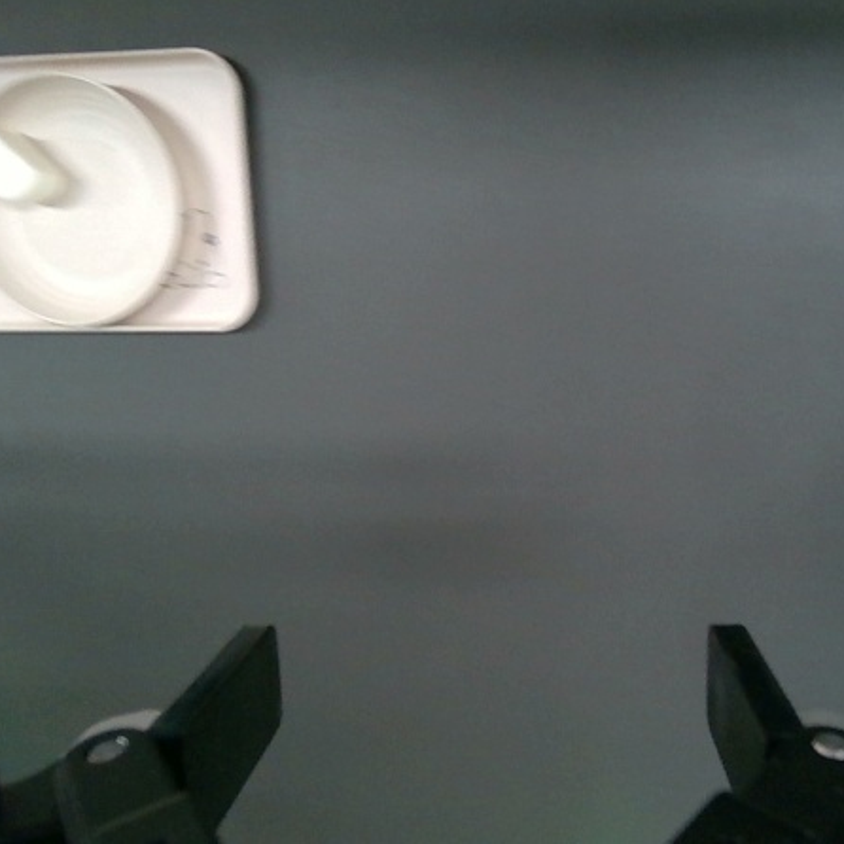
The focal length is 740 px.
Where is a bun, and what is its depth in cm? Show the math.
Location: (4, 161)
Edge pixels: (8, 203), (24, 135)
Apparent size = sqrt((24 - 8)^2 + (203 - 135)^2) = 70 px
Physical size ≈ 5.7 cm
Depth = focal length * physical size / apparent size = 740 * 5.7 / 70 = 60.3 cm
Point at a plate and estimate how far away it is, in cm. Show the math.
Location: (108, 237)
Edge pixels: (69, 74), (69, 324)
Apparent size = 324 - 74 = 250 px
Physical size ≈ 20.3 cm
Depth = focal length * physical size / apparent size = 740 * 20.3 / 250 = 60.1 cm
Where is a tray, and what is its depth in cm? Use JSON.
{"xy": [229, 294], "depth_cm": 59.9}
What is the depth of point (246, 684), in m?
0.136
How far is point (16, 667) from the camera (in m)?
0.695
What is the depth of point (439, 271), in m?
0.580
